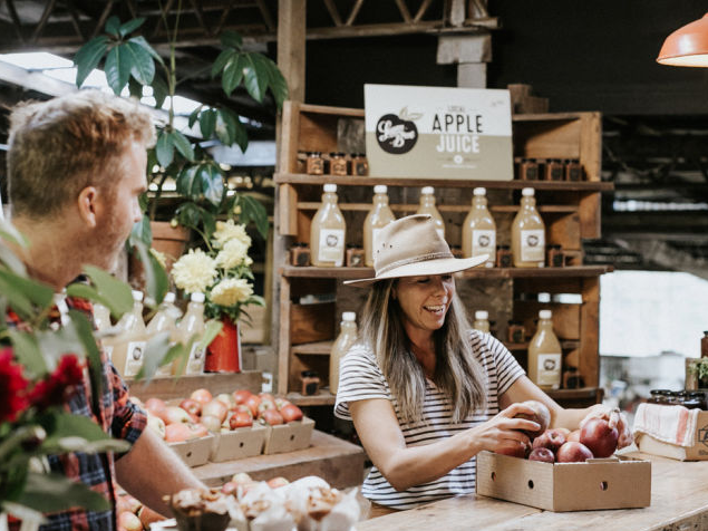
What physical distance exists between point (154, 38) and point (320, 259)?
3.63 meters

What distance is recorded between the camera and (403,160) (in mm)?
4905

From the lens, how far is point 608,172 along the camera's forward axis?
1354 cm

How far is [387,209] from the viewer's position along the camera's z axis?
15.6 ft

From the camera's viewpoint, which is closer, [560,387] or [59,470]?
[59,470]

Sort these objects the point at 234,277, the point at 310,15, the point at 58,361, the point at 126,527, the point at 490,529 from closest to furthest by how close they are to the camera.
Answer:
the point at 58,361 < the point at 490,529 < the point at 126,527 < the point at 234,277 < the point at 310,15

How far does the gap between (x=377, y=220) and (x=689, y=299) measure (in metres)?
14.7

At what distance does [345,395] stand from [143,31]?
18.4 feet

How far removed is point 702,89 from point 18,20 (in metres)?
4.62

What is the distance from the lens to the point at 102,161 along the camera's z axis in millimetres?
1751

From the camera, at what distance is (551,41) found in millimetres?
6332

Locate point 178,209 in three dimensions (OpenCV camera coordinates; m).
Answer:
(-0.89, -0.29, 5.70)

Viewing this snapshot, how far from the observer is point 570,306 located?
509cm

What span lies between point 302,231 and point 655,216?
1045 centimetres

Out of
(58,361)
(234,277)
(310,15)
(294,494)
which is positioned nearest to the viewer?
(58,361)

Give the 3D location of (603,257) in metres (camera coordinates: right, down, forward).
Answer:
(3.89, -0.13, 17.44)

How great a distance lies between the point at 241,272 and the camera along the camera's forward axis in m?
4.65

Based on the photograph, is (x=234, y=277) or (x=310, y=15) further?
(x=310, y=15)

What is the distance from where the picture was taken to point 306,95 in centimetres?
713

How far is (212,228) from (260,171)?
26.8 ft

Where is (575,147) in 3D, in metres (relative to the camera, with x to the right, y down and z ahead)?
(1.02, -0.54, 5.16)

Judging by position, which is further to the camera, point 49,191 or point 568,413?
point 568,413

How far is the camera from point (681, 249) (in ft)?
54.9
